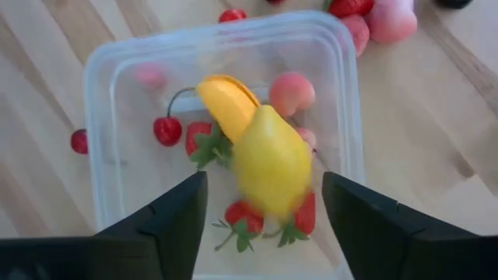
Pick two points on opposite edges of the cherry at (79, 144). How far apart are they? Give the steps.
Actual size ~ 2.2 cm
Opposite edges: (79, 129), (79, 153)
Size in the image = 153 - 129 = 24 px
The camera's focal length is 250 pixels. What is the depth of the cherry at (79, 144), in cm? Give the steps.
Depth = focal length * actual size / size in the image = 250 * 2.2 / 24 = 22.9 cm
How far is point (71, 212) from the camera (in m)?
0.252
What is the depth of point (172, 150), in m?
0.229
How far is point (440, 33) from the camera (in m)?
0.187
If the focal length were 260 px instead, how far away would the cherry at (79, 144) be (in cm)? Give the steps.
Depth = focal length * actual size / size in the image = 260 * 2.2 / 24 = 23.8 cm
